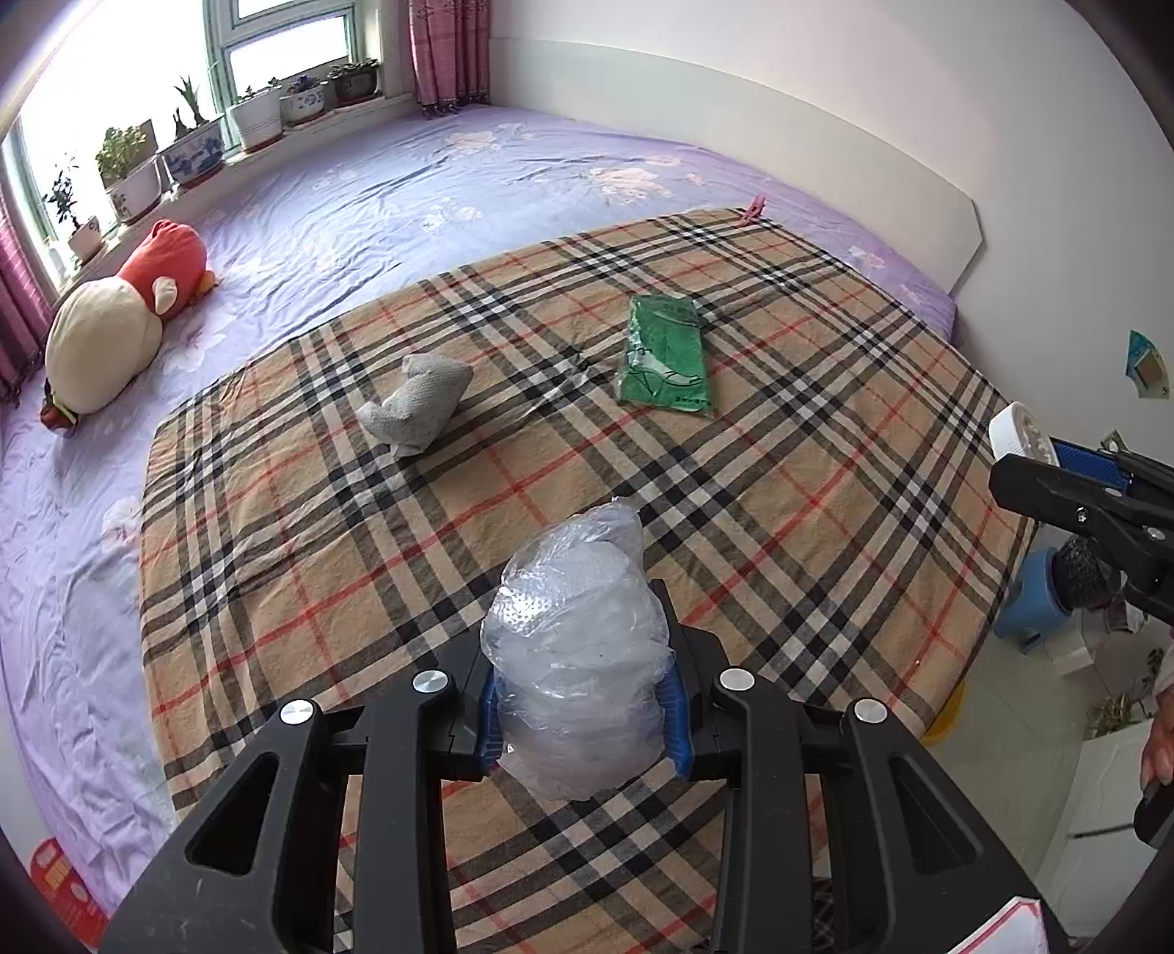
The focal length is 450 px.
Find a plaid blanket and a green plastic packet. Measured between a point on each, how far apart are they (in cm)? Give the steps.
Plaid blanket: at (825, 525), depth ≈ 18.0 cm
Green plastic packet: at (662, 372), depth ≈ 21.9 cm
Gap across the image ≈ 10.1 cm
Depth gap = 21.9 - 18.0 = 3.9 cm
Straight-line distance = √(gap across the image² + depth gap²) = √(10.1² + 3.9²) = 10.8 cm
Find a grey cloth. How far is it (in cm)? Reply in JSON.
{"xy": [417, 412], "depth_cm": 18.2}
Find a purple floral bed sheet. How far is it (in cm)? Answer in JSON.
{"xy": [397, 203], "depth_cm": 86.6}
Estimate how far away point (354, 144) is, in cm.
109.1
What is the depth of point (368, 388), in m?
0.225
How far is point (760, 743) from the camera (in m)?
0.060
